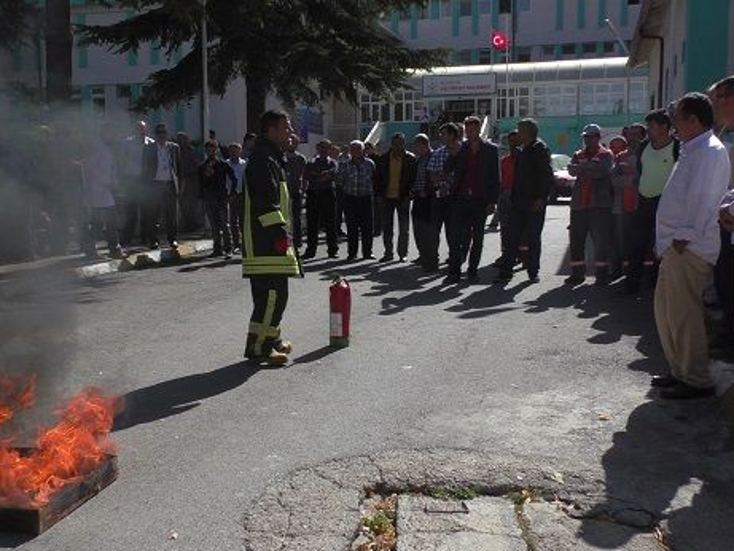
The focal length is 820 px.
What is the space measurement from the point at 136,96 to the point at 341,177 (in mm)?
10816

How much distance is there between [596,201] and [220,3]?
11294 millimetres

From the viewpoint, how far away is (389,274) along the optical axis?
11.5m

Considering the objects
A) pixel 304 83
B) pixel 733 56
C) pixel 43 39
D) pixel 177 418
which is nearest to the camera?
pixel 177 418

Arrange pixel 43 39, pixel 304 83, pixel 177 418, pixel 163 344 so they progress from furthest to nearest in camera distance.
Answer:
pixel 304 83 > pixel 43 39 > pixel 163 344 > pixel 177 418

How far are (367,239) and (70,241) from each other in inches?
181

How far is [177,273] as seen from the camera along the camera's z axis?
471 inches

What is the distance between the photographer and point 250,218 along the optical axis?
6.44 metres

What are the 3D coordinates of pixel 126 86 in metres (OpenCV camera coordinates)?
(-6.68, -5.24, 22.47)

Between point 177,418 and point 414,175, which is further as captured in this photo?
point 414,175

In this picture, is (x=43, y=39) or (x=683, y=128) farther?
(x=43, y=39)

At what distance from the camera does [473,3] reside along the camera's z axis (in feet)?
171

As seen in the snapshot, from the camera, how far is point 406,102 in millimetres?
46748

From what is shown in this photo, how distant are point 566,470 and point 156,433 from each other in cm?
237

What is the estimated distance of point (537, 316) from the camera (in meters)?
8.45

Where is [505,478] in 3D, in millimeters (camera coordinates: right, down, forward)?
(699, 1026, 4152)

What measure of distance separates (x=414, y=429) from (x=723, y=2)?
508 inches

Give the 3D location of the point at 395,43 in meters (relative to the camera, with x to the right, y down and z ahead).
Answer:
(0.74, -6.07, 21.52)

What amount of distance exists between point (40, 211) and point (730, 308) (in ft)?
26.4

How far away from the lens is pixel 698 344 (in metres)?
5.38

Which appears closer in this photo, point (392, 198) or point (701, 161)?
point (701, 161)

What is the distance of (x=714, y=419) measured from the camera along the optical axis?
5.11m

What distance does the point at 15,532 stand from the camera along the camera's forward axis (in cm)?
356
